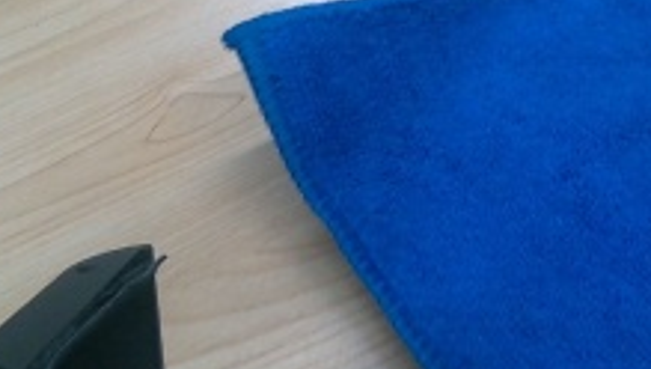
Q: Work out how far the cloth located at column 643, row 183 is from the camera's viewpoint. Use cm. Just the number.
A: 16.4
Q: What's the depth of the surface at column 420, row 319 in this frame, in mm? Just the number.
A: 145
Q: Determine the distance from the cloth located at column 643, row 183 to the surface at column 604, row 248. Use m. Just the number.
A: 0.024
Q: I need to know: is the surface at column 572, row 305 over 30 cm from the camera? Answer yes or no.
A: no
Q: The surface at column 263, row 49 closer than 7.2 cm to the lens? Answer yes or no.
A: no
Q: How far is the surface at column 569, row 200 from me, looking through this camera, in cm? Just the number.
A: 16.2
